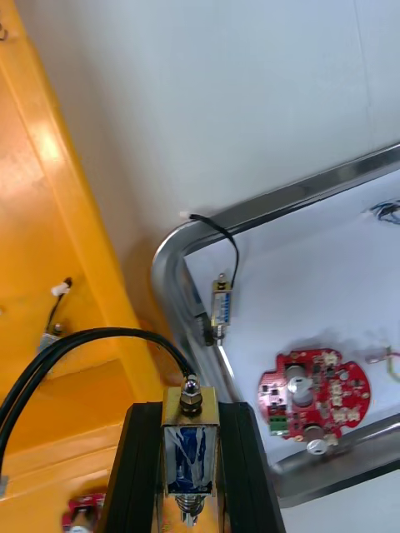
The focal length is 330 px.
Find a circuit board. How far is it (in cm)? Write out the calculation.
Pixel: (299, 393)
Opposite edges: (258, 389), (369, 401)
Size in pixels = √((369 - 258)² + (401 - 389)²) = 112 px
Actual size ≈ 9.1 cm
Distance = focal length · actual size / size in pixels = 330 · 9.1 / 112 = 26.8 cm
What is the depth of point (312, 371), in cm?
26.2
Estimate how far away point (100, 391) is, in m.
0.225
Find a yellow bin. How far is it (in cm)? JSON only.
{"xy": [49, 221], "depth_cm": 22.2}
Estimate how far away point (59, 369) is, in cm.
25.1
